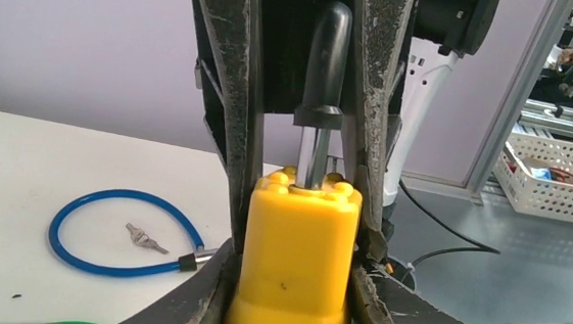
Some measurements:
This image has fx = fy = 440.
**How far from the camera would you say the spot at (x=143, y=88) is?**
87.6 centimeters

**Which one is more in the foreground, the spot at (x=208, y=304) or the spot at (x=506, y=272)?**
the spot at (x=208, y=304)

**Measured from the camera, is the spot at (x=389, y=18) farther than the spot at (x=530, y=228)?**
no

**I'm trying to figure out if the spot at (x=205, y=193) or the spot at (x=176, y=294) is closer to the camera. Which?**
the spot at (x=176, y=294)

